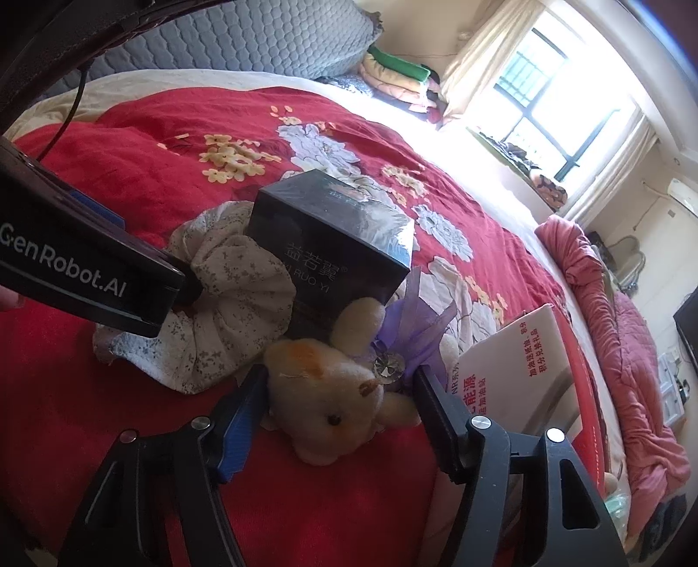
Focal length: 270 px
Please report the distance between the lens and the spot at (428, 261). Use a full sentence.
The spot at (428, 261) sits 0.249m from the camera.
Guess how far the spot at (451, 93) is from the lens. Use a full sentence.
Judging by eye, the spot at (451, 93) is 1.780m from the camera.
Range to the spot at (566, 246)? Use a full sentence.
The distance between the lens and the spot at (566, 246) is 0.778m.
the depth at the spot at (296, 428)? Use a full sentence.
The estimated depth of the spot at (296, 428) from the camera is 0.097m.
Using depth, how far is the spot at (552, 173) from the spot at (296, 428)? Use a full sentence.
The actual distance between the spot at (552, 173) and the spot at (296, 428) is close to 4.046m.
Does the spot at (359, 391) lie beyond 0.2m of the camera? True or false?
false
distance camera the spot at (552, 173)
Use a full sentence.
Looking through the camera, the spot at (552, 173) is about 2.484m away.
